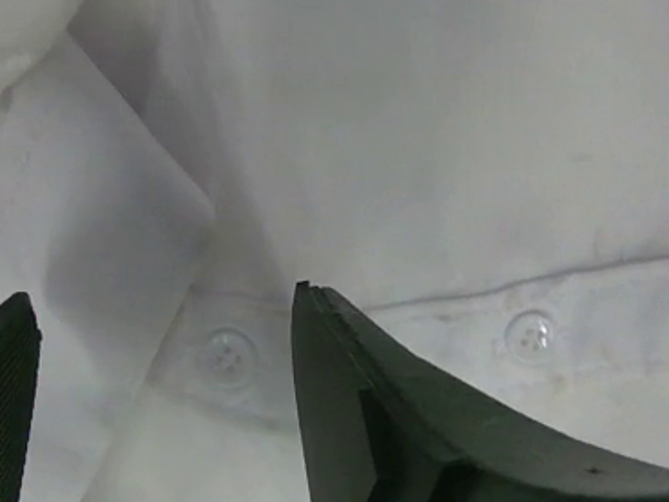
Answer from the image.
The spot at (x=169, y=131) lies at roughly 6.6 inches from the camera.
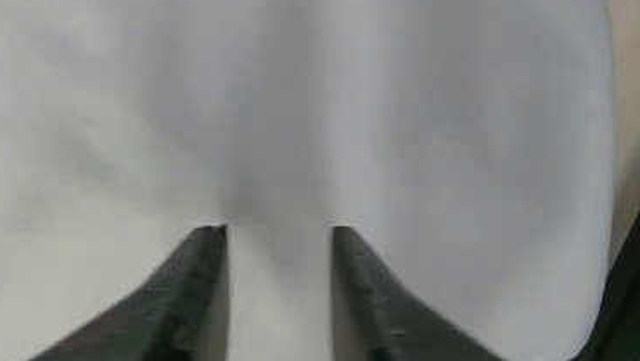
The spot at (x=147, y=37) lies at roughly 6.0 inches from the camera.
